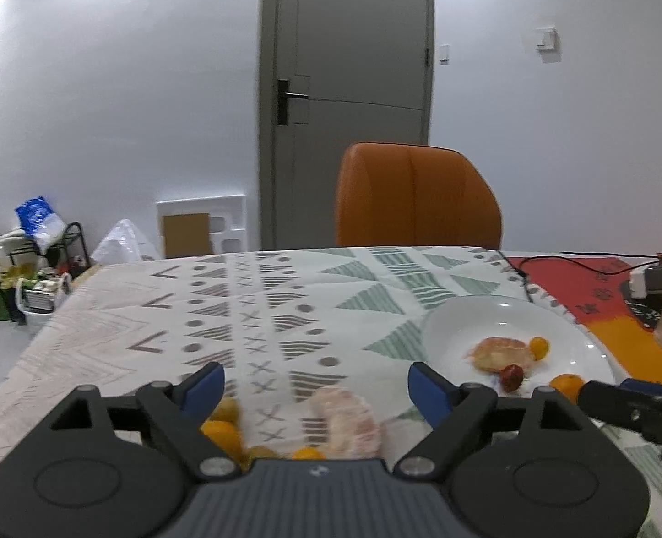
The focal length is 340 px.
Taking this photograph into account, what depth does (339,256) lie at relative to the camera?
1.714 feet

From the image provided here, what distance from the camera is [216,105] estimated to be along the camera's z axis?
142.2 centimetres

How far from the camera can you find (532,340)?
305 millimetres

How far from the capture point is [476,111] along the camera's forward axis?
1.278m

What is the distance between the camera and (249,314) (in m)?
0.369

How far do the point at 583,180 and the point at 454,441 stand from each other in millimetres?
1092

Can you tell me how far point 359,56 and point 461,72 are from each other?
0.506 m

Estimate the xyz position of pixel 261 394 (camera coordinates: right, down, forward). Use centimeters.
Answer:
(-5.6, 10.2, 26.0)

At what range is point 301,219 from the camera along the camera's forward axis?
1.752 metres

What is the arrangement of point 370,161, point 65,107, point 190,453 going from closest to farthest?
point 190,453
point 370,161
point 65,107

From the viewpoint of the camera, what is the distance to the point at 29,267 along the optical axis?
134.0 centimetres

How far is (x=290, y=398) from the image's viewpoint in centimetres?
26.3

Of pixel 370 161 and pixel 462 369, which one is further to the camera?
pixel 370 161

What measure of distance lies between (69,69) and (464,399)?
2.004 meters

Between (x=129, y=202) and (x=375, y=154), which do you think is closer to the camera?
(x=375, y=154)

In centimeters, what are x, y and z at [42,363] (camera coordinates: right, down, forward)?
(-30.4, 9.5, 25.3)

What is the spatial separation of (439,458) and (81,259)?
6.504ft

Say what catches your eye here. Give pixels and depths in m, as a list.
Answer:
- bench (275, 301): 0.393 m
- peeled segment (348, 420): 0.231 m
